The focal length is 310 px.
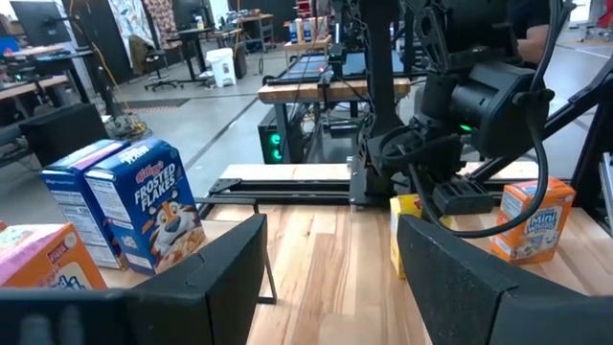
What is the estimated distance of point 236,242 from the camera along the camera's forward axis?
0.081 m

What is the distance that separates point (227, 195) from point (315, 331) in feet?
1.282

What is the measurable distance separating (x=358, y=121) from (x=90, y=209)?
2575 mm

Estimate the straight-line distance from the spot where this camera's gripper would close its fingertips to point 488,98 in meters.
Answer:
0.234

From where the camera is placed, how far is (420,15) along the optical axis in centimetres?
31.9

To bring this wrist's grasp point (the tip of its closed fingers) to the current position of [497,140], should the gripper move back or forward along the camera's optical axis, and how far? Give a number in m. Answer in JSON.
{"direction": "forward", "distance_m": 0.162}

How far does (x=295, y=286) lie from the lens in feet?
1.570

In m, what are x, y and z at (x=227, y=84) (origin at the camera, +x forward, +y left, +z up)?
(5.796, 1.514, 1.689)

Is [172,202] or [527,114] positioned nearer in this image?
[527,114]

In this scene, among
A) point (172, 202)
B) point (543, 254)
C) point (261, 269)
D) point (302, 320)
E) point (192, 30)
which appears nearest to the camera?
point (261, 269)

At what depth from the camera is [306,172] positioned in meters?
0.779

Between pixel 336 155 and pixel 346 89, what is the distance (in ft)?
3.161

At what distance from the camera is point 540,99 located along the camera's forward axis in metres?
0.257

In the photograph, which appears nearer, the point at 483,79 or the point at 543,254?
the point at 483,79

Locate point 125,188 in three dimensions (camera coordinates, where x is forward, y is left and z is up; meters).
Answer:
(0.267, 0.158, -0.011)

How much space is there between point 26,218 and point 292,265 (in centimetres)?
290.6

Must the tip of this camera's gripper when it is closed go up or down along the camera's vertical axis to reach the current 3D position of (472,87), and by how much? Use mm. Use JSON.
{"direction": "up", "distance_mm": 101}

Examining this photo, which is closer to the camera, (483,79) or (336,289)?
(483,79)

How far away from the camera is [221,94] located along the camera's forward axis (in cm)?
525.0

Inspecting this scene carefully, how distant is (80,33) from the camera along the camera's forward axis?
3.639 metres

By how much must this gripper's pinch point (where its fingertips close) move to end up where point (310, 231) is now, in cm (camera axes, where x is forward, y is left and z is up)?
(47.9, 0.6, -8.7)

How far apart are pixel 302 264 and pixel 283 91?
1262 millimetres

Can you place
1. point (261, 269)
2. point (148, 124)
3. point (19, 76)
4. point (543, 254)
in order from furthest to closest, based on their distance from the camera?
1. point (148, 124)
2. point (19, 76)
3. point (543, 254)
4. point (261, 269)

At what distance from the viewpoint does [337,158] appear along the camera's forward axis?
2.415 m

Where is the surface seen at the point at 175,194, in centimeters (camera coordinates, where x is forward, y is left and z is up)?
(31.7, 13.6, -1.9)

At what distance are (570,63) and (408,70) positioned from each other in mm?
4321

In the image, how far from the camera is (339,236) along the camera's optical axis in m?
0.569
